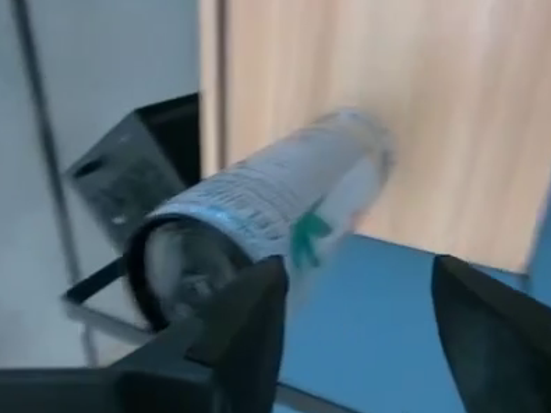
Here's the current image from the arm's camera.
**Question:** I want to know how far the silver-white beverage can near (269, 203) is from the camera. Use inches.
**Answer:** About 5.7 in

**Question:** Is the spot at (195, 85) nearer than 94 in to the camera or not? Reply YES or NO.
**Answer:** YES

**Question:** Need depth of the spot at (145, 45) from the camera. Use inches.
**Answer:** About 50.5 in

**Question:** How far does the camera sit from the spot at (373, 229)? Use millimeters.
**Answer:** About 269 mm

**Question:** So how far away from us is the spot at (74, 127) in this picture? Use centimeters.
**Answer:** About 152.8 cm

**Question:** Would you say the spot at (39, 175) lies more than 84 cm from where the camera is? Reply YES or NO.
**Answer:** YES

